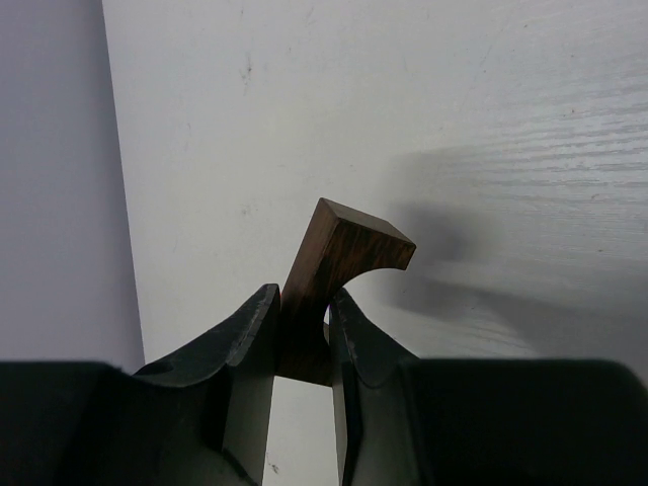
Prompt: How much further away from here is point 402,302 than the worktop seen at 486,112?
A) 0.9 in
B) 1.5 in
C) 0.3 in
D) 0.5 in
Response: B

Prompt: From the dark brown notched block seen at 343,248, how far is point 321,420?
A) 12.6 in
B) 27.1 in
C) 58.4 in
D) 5.8 in
Response: D

Prompt: What's the z-distance of point 484,178 from the camera?
A) 11.2 in
B) 5.6 in
Response: B

Prompt: Is point 321,420 out past 4 in from the camera?
A) No
B) Yes
Response: B

